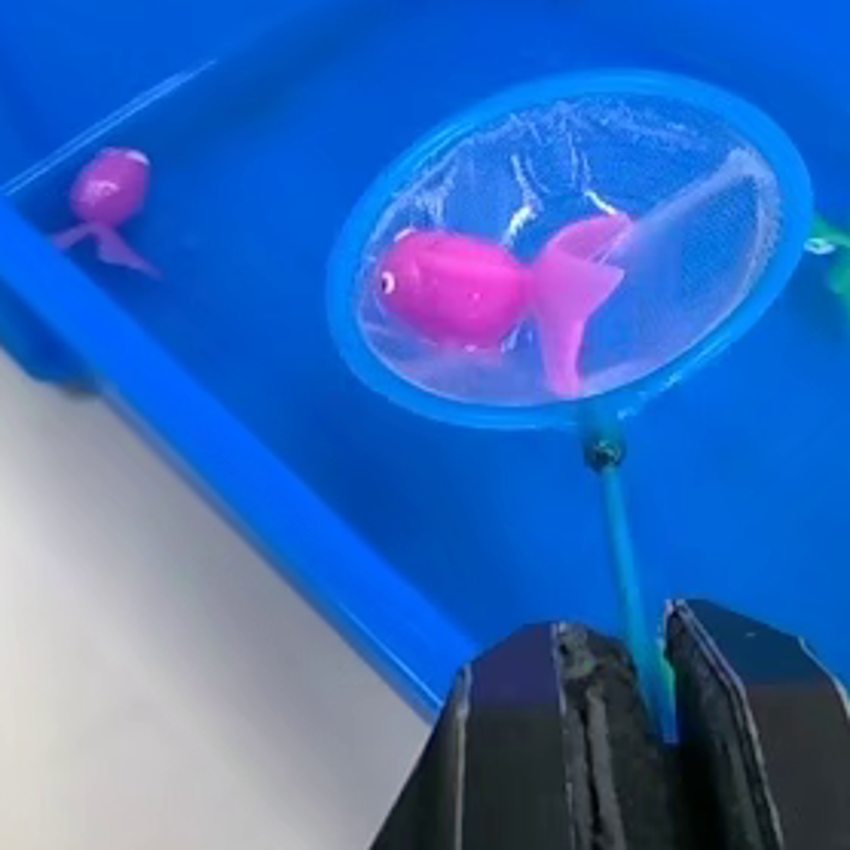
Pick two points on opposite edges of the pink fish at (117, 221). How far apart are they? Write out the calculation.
Actual size ≈ 2.8 cm
Opposite edges: (104, 262), (140, 154)
Apparent size = √((140 − 104)² + (262 − 154)²) = 114 px
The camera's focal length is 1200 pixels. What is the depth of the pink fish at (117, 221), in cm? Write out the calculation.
Distance = focal length × actual size / apparent size = 1200 × 2.8 / 114 = 29.5 cm
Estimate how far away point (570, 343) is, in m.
0.177
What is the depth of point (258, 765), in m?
0.244
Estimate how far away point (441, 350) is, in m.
0.181
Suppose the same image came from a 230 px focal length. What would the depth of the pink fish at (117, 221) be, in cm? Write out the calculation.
Distance = focal length × actual size / apparent size = 230 × 2.8 / 114 = 5.6 cm
